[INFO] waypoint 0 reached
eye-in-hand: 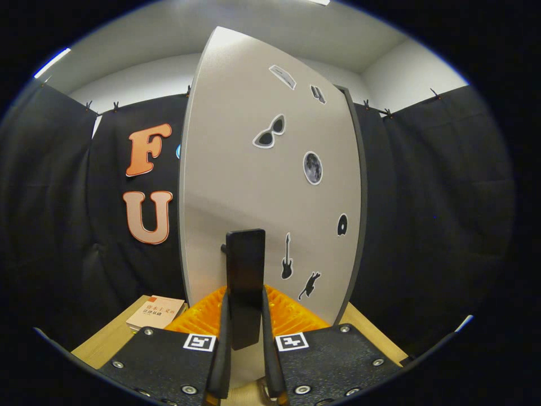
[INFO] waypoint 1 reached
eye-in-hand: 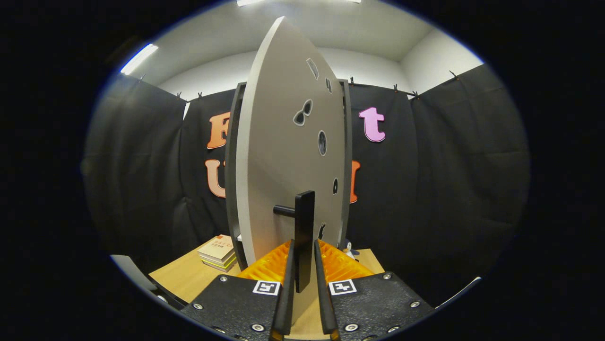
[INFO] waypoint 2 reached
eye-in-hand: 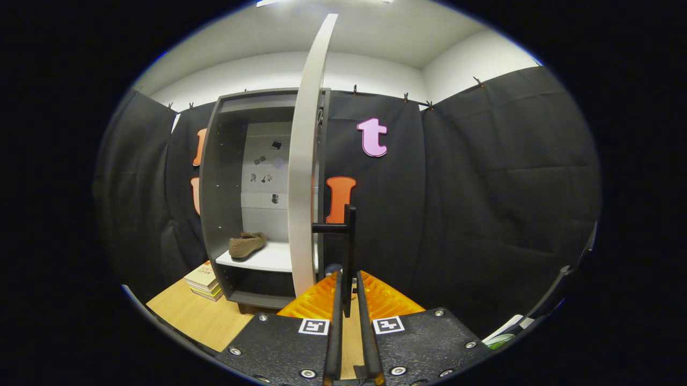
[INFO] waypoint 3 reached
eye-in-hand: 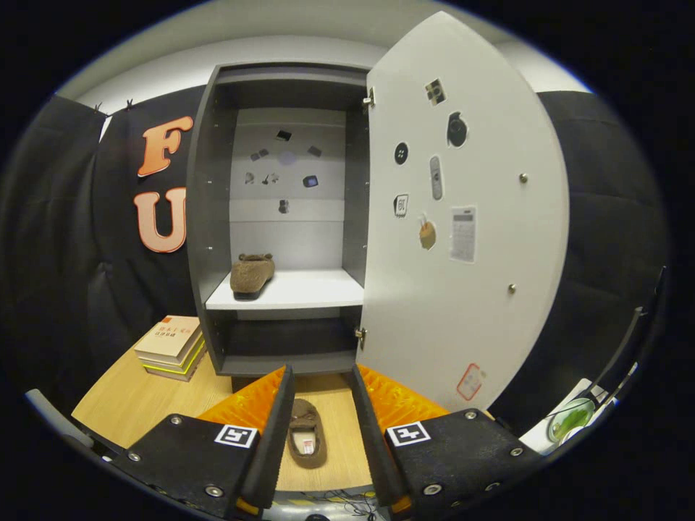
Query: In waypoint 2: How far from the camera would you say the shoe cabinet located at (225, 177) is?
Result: 520 millimeters
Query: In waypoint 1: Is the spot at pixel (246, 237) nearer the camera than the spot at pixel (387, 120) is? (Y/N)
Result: Y
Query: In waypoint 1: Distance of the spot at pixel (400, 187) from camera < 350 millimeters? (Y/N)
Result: N
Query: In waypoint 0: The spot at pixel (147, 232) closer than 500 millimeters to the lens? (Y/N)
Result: N
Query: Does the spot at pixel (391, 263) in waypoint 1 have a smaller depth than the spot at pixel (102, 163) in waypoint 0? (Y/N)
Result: N
